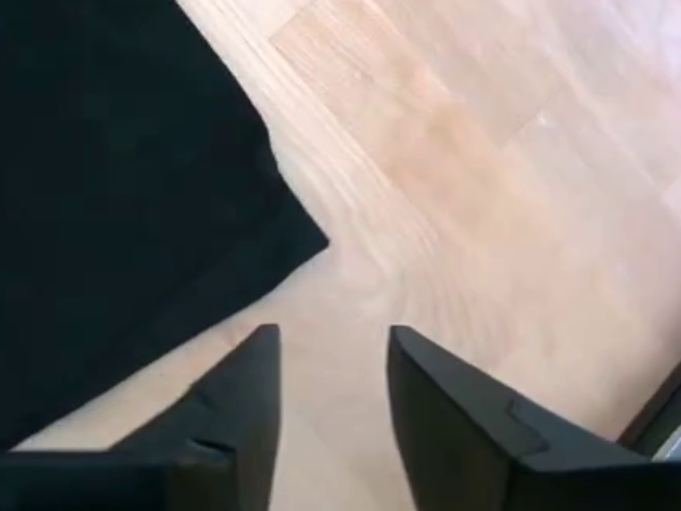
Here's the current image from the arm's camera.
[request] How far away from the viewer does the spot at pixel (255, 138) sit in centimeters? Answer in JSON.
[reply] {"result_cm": 20.2}
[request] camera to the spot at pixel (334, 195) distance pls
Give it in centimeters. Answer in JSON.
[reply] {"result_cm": 21.2}
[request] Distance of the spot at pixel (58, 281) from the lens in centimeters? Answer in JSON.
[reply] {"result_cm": 17.8}
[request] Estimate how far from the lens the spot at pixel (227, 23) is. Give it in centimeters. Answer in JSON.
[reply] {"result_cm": 20.2}
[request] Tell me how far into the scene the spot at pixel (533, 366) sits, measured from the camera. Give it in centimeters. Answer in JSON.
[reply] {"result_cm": 23.8}
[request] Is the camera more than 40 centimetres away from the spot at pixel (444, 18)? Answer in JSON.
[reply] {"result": false}
